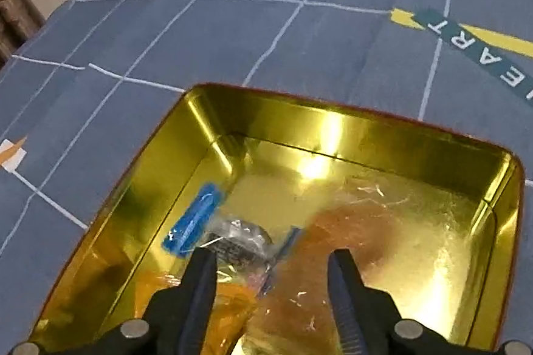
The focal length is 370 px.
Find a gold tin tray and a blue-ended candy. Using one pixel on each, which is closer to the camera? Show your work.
Gold tin tray: at (495, 176), depth ≈ 14.8 cm
Blue-ended candy: at (194, 218), depth ≈ 19.1 cm
Depths: 14.8 < 19.1
Closer to the camera: gold tin tray
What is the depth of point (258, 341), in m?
0.163
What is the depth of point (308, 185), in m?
0.204
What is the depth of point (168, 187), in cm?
20.5
